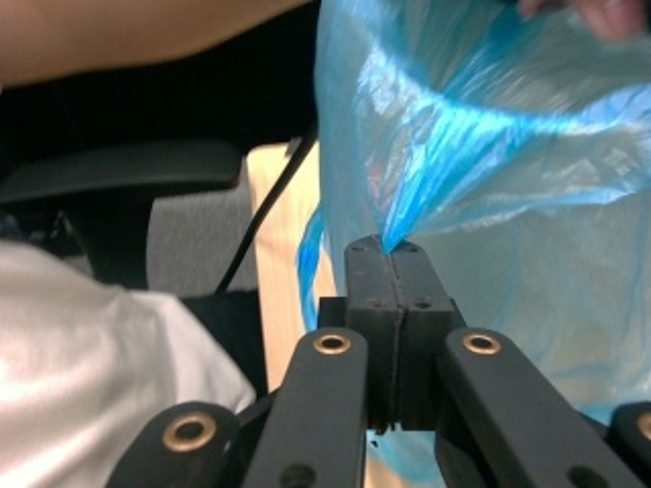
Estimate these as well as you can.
what's the gap in depth from the spot at pixel column 96, row 320 to the spot at pixel column 145, row 308
Use inches.
4.1 inches

what's the gap in depth from the spot at pixel column 7, row 31 to the spot at pixel column 74, row 112
Use inches.
37.9 inches

what's the gap in depth from the spot at pixel column 293, row 318 to the spot at pixel column 192, row 303
Use inches.
4.7 inches

